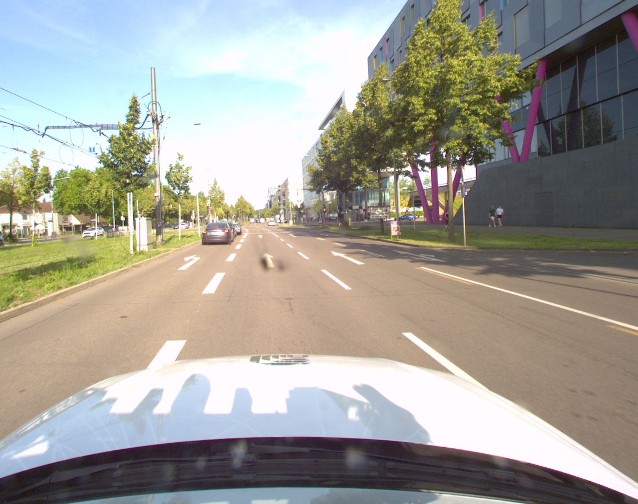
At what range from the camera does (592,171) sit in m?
23.8

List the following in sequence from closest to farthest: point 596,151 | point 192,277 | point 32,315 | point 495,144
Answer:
point 32,315 → point 192,277 → point 495,144 → point 596,151

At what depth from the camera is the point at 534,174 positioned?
2814cm

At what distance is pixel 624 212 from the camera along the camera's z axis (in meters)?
22.3

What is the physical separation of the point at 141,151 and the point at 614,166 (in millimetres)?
25477

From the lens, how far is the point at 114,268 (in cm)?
1098

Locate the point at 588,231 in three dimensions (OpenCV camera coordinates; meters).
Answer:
(15.01, -1.26, 22.55)

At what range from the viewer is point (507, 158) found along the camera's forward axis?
34255 mm

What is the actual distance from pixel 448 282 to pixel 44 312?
27.3ft

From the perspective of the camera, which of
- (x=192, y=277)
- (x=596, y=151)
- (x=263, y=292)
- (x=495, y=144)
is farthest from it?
(x=596, y=151)

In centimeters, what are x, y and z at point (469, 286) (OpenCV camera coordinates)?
(317, 70, 841)

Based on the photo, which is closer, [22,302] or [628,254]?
[22,302]

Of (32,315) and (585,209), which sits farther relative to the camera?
(585,209)

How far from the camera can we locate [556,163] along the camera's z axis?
26175 millimetres

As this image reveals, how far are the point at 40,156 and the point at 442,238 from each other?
2437 cm

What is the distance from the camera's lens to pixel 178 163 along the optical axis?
23.8 metres

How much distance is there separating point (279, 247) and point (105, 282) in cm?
1276

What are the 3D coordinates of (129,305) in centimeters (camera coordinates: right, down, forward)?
(-358, 100, 644)

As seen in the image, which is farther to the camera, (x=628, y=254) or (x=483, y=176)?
(x=483, y=176)

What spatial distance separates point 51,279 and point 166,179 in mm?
16284

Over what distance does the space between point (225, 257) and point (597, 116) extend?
2561 cm

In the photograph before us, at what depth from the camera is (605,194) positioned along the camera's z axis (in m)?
23.1

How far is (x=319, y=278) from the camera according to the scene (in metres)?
9.45
